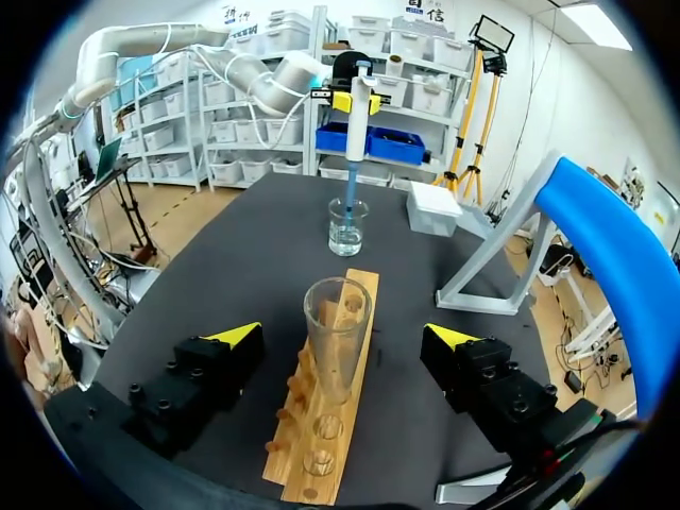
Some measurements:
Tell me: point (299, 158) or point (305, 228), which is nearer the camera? point (305, 228)
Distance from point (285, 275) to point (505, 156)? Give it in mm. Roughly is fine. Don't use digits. two thousand four hundred ninety-three millimetres
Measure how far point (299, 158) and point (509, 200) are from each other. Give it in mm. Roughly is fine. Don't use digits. two thousand three hundred ninety-one millimetres
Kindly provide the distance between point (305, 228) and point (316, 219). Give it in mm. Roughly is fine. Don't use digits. forty-one millimetres
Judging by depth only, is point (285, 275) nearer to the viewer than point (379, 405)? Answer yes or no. no
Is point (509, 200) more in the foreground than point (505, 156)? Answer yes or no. no
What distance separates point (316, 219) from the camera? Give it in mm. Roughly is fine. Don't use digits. four hundred seventy-five millimetres
